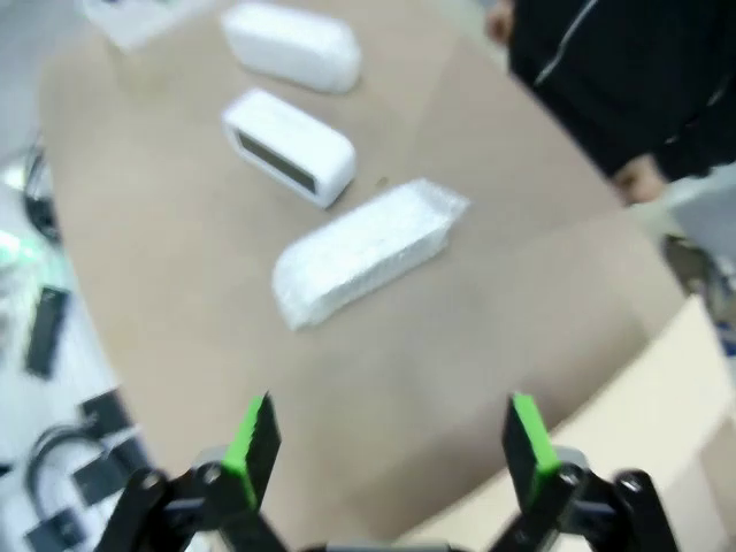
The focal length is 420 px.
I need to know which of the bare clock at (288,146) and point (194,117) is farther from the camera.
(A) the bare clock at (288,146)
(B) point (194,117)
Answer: (B)
